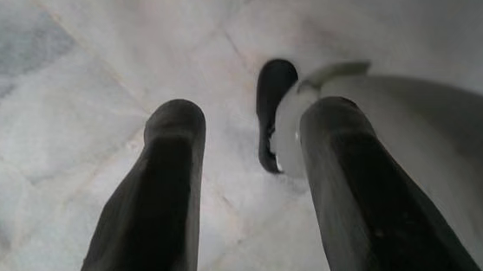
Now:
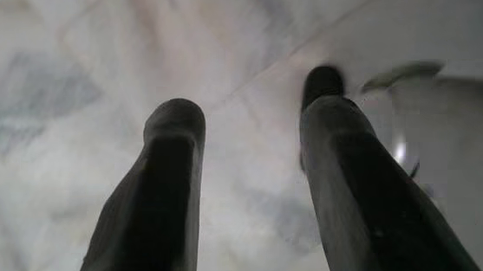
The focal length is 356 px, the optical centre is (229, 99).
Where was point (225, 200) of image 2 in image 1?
[216, 146]
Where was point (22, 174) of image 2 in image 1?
out of view
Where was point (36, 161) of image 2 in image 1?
[9, 123]
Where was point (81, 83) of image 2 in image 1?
[51, 33]
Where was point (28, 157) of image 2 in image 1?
out of view
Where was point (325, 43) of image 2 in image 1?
out of view
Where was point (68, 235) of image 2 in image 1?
[51, 200]
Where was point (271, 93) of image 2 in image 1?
[256, 29]
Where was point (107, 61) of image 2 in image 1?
[77, 7]
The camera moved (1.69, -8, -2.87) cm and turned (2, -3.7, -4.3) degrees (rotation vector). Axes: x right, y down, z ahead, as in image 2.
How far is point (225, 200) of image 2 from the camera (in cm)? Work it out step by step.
In image 1: (216, 146)
Lens distortion: small
With the camera's turn undone = (216, 146) rotated by (-2, 3.7, 4.3) degrees = (235, 158)
Disparity in y = 158 - 200 = -42 px
Pixels from centre = 158 - 99 = 59 px
Depth = (focal length · move down - pixels from centre · move ahead) / disparity = (356 · (-8) - 59 · (-2.87)) / (-42) = (-2848 - (-169.33)) / (-42) = -2678.67 / (-42) = 63.8 cm
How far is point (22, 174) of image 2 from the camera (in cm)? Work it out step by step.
In image 1: out of view, so can't triangulate
Depth ≈ 65.8 cm
